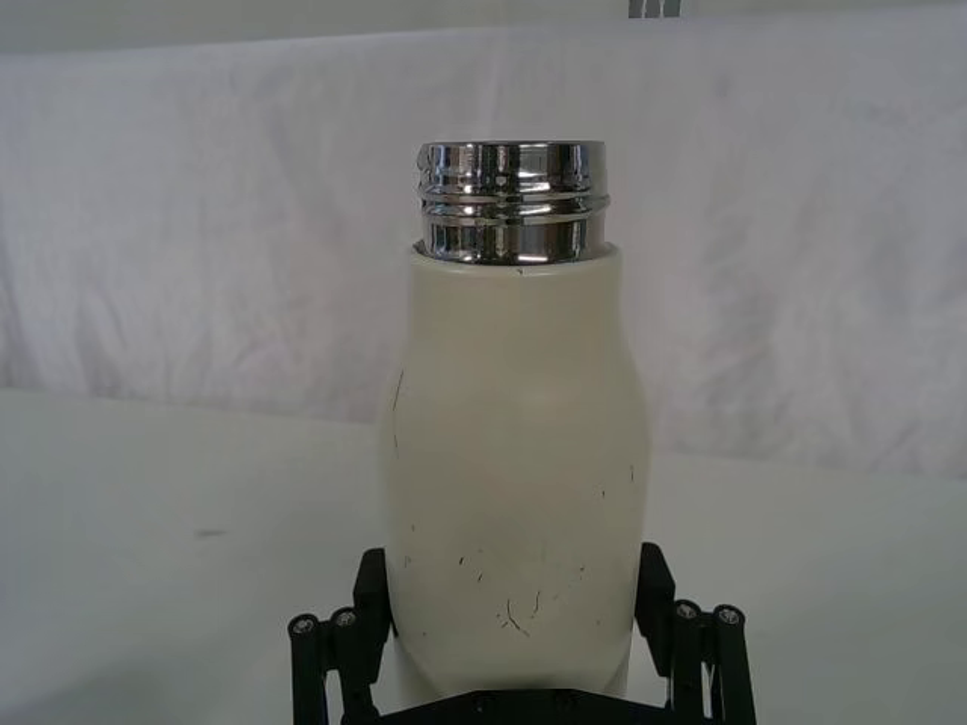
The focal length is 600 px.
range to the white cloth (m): 0.532
